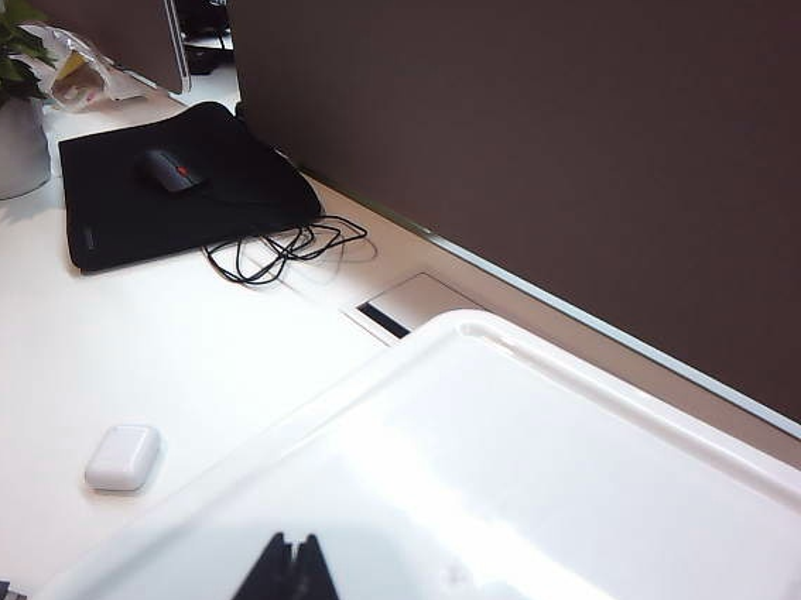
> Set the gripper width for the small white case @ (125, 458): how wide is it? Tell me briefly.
About 43 mm, judging by the image.
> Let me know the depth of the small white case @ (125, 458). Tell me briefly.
Its depth is about 475 mm.
